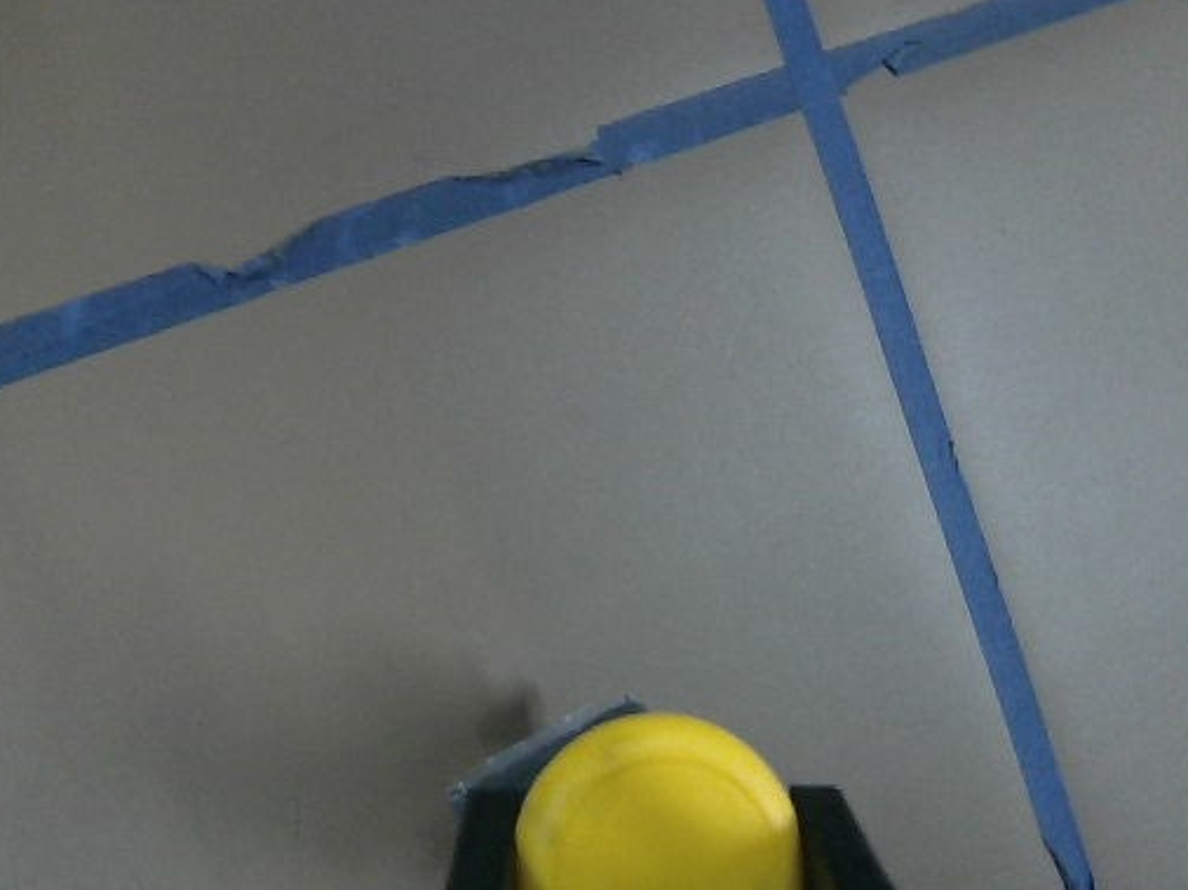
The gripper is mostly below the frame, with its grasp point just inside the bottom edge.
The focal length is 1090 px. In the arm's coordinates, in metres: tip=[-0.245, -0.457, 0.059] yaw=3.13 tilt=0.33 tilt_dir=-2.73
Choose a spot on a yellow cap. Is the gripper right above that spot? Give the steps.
Yellow cap: at (656, 837)
Going straight down, the gripper lands at: (653, 863)
Gap right in the image: about -0.007 m
Gap up in the image: about 0.011 m
Image right, in the arm's axes = (cos(yaw), sin(yaw)) = (cos(3.13), sin(3.13)) = (-1.000, 0.012)
Image up, in the arm's axes = (-sin(yaw), cos(yaw)) = (-0.012, -1.000)
Move = gap right * image right + gap up * image up = -0.007 * (-1.000, 0.012) + 0.011 * (-0.012, -1.000) = (0.007, -0.011) m
Target = tip + move = (-0.245, -0.457) + (0.007, -0.011) = (-0.238, -0.468) m
Length of the move = sqrt(0.007^2 + (-0.011)^2) = 0.013 m
Lined up (within 0.02 m)? 0.013 < 0.02, so yes
